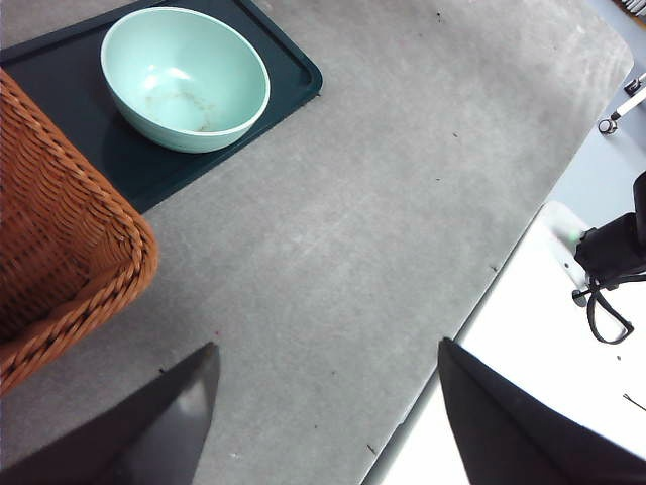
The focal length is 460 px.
Query: check: width of the bowl < 70 mm?
Result: no
Query: Which one is closer up, the black clamp or the bowl?
Result: the bowl
